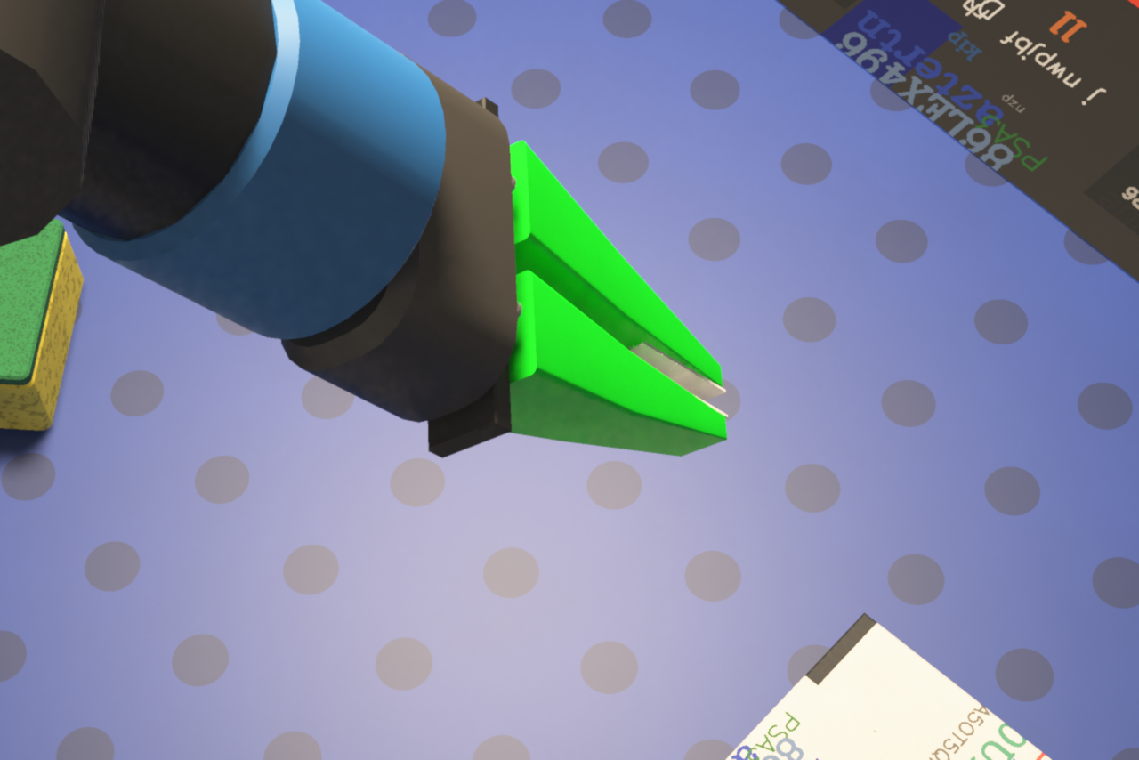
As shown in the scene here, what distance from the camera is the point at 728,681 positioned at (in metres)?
0.858

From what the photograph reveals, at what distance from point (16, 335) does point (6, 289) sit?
0.021 m

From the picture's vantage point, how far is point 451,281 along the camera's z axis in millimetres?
527

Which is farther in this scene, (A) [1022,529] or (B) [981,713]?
(A) [1022,529]

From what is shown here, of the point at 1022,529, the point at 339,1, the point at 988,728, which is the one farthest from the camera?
the point at 339,1

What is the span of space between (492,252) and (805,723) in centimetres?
31.7

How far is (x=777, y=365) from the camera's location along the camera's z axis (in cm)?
92.4

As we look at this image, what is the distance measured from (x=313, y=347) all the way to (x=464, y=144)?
0.200ft

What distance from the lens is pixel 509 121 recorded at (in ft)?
3.237

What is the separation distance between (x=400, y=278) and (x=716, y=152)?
473mm

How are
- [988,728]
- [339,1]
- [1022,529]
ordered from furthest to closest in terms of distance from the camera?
[339,1], [1022,529], [988,728]

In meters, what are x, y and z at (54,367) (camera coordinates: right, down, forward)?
(-0.196, -0.005, 0.918)

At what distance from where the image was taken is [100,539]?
0.895 metres

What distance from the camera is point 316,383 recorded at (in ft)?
3.040

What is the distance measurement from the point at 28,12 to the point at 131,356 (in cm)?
53.0

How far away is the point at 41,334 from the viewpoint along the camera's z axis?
0.898 m

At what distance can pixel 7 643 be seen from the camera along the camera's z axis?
34.46 inches

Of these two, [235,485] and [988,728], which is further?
[235,485]

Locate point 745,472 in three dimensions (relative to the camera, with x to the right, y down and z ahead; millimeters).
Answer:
(66, 34, 901)

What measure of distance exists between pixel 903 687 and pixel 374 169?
381 millimetres

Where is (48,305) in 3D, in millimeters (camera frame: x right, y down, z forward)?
(-195, -28, 906)

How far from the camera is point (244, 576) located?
0.886 m

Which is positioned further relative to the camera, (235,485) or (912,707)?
(235,485)
